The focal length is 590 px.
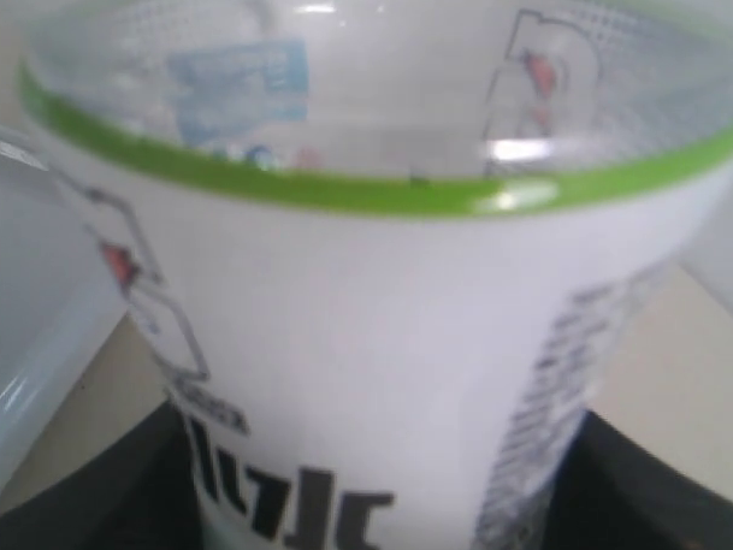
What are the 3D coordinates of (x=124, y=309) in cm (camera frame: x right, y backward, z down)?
(-8.2, -20.2, 1.2)

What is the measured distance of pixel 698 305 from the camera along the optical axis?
0.337 m

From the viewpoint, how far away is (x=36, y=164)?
0.229 meters

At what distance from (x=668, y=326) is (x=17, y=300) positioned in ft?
0.970

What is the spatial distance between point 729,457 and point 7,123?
1.093ft

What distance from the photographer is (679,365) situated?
29.4 centimetres

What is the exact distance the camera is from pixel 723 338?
324 mm

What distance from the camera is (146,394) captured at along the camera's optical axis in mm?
186

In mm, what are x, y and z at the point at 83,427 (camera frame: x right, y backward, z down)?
(-81, -172, 43)

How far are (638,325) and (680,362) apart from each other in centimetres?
2.5

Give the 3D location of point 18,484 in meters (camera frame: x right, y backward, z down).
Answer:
(-0.090, -0.156, 0.054)

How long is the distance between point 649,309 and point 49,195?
288 mm

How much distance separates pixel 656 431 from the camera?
0.256m

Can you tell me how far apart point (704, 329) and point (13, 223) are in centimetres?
32.9

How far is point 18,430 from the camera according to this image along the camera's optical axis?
0.163 metres

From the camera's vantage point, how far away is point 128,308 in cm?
20.3

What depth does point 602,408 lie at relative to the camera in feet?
0.824
